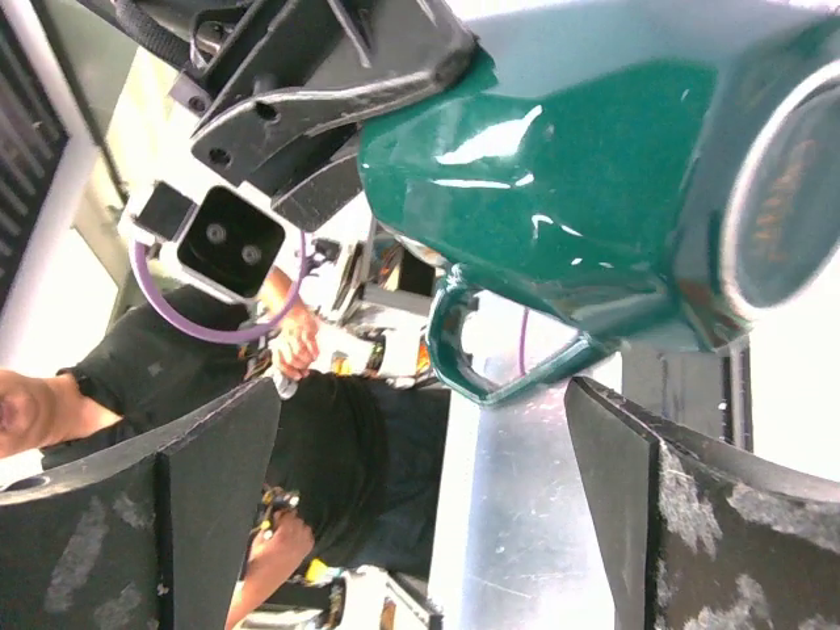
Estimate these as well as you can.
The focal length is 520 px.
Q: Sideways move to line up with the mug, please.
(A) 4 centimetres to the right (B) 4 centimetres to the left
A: (A) 4 centimetres to the right
